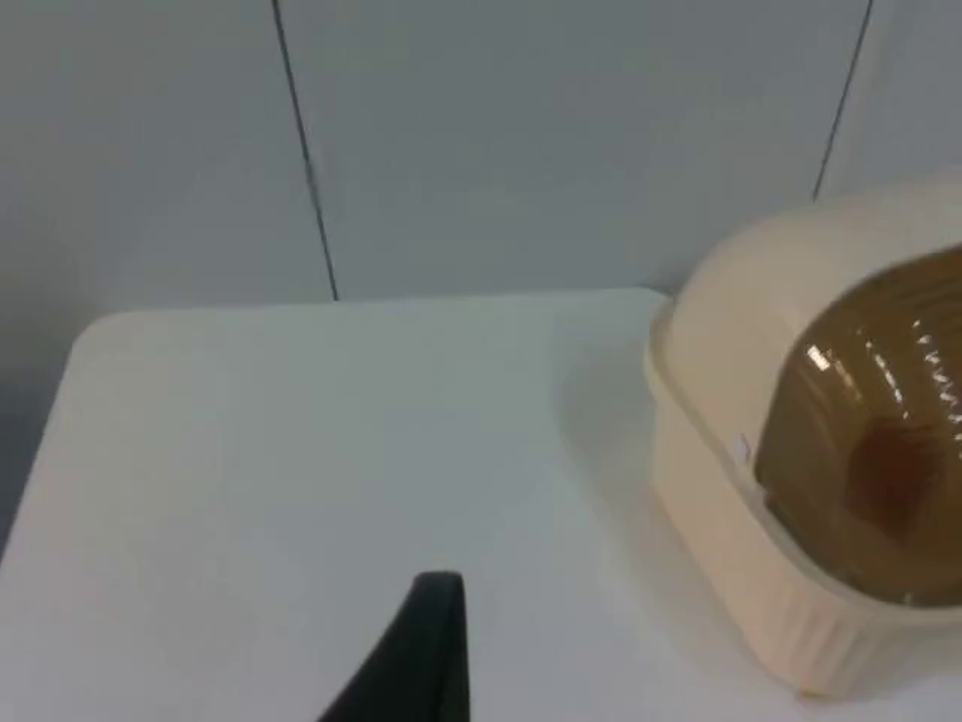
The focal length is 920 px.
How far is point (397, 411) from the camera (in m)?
0.71
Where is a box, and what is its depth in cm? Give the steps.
Position in the image: (720, 528)
Edges: (804, 209), (804, 692)
Size in pixels = 692 − 209 = 483 px
Actual size ≈ 27.4 cm
Depth = focal length × actual size ÷ size in pixels = 920 × 27.4 ÷ 483 = 52.2 cm
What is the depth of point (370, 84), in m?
0.65
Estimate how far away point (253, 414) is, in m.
0.71
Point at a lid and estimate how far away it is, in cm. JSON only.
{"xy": [887, 436], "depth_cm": 43.8}
